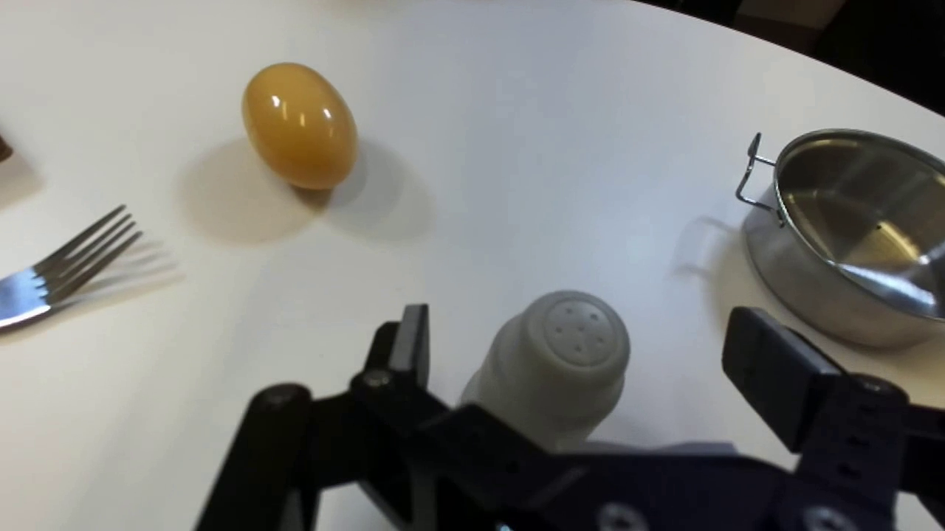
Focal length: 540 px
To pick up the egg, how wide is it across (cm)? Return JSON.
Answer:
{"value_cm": 6}
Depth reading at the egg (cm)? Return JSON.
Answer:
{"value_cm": 21}
